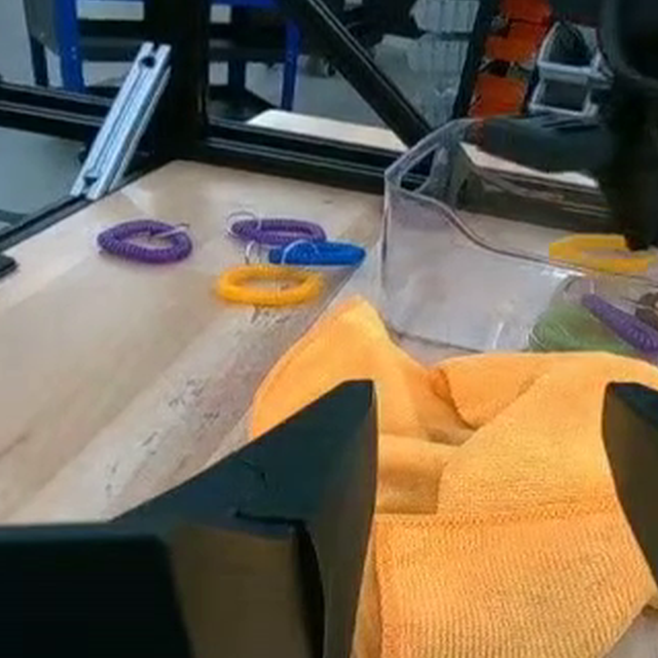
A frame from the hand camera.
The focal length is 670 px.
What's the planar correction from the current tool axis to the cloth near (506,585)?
Right 2.2 cm, down 12.1 cm
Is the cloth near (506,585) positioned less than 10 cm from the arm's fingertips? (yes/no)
No
